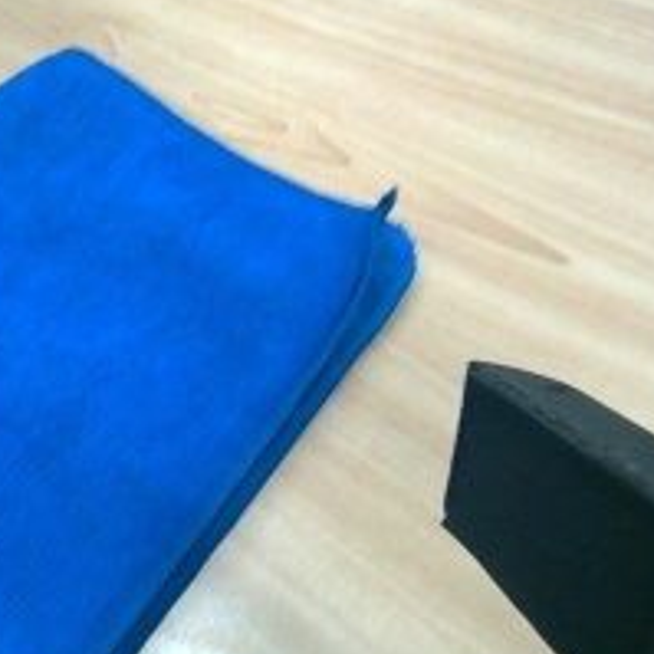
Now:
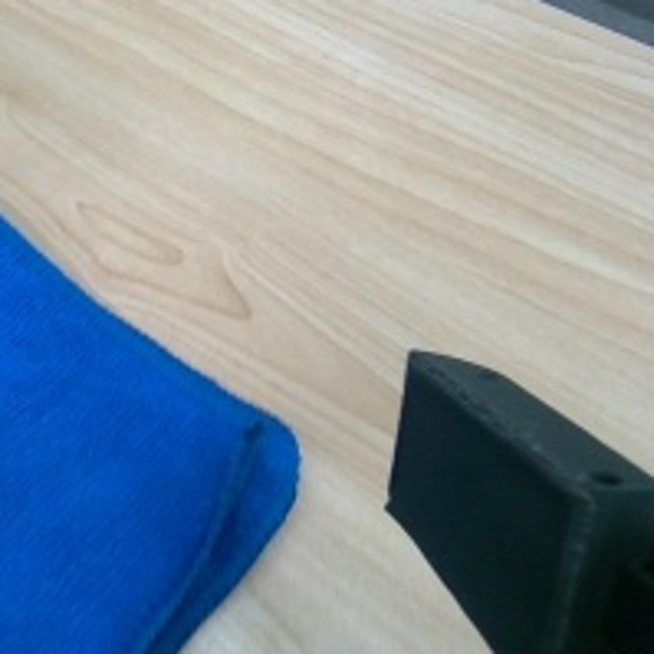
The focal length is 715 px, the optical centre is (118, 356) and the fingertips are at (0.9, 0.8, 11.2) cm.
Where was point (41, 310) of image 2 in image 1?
[187, 157]
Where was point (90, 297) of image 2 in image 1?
[224, 148]
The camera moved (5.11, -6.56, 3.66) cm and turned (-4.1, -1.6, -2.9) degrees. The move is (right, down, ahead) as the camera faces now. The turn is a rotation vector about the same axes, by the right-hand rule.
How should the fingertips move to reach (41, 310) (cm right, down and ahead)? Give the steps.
Same point in image 1: (187, 157)
Lens distortion: small
Corrected for the turn = (187, 157) rotated by (4.1, 1.6, 2.9) degrees = (221, 104)
Disparity in y = 104 - 310 = -206 px
Pixels from centre = 104 - 356 = -252 px
Depth = (focal length · move down - pixels from centre · move ahead) / disparity = (715 · (-6.56) - (-252) · 3.66) / (-206) = (-4690.4 - (-922.32)) / (-206) = -3768.08 / (-206) = 18.3 cm
Right of the camera = (x - centre x) · depth / focal length = (41 - 118) · 18.3 / 715 = -2.0 cm
Down from the camera = (y - centre y) · depth / focal length = (310 - 356) · 18.3 / 715 = -1.2 cm
Offset = (right, down, depth) - fingertips = (-2.0, -1.2, 18.3) - (0.9, 0.8, 11.2) = (-2.9, -2.0, 7.1) cm
Between the fingers? no
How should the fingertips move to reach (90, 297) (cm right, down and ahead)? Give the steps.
Same point in image 1: (224, 148)
Lens distortion: small
Corrected for the turn = (224, 148) rotated by (4.1, 1.6, 2.9) degrees = (259, 96)
Disparity in y = 96 - 297 = -201 px
Pixels from centre = 96 - 356 = -260 px
Depth = (focal length · move down - pixels from centre · move ahead) / disparity = (715 · (-6.56) - (-260) · 3.66) / (-201) = (-4690.4 - (-951.6)) / (-201) = -3738.8 / (-201) = 18.6 cm
Right of the camera = (x - centre x) · depth / focal length = (90 - 118) · 18.6 / 715 = -0.7 cm
Down from the camera = (y - centre y) · depth / focal length = (297 - 356) · 18.6 / 715 = -1.5 cm
Offset = (right, down, depth) - fingertips = (-0.7, -1.5, 18.6) - (0.9, 0.8, 11.2) = (-1.6, -2.3, 7.4) cm
Between the fingers? no
